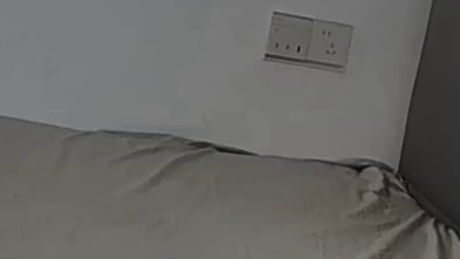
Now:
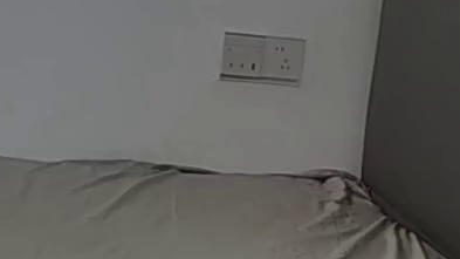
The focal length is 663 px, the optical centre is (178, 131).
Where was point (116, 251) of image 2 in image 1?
[158, 226]
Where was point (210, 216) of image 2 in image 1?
[250, 197]
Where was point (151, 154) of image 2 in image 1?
[189, 130]
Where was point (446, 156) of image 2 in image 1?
out of view
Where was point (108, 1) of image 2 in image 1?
out of view
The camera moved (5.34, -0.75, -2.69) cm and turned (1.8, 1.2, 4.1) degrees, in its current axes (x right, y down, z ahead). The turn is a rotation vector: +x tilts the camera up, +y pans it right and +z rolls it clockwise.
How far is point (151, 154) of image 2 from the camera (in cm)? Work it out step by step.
Match in image 1: (189, 130)
Lens distortion: small
Without the rotation = (189, 130) rotated by (-1.8, -1.2, -4.1) degrees = (176, 151)
Shift in x = 176 − 151 = 25 px
Pixels from centre = 176 − 178 = -2 px
Depth = (focal length × move right − pixels from centre × move ahead) ÷ shift = (663 × 5.34 − (-2) × (-2.69)) ÷ 25 = (3540.42 − 5.38) ÷ 25 = 3535.04 ÷ 25 = 141.4 cm
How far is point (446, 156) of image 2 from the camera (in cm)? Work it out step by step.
Match in image 1: out of view, so can't triangulate
Depth by eye ≈ 103.9 cm
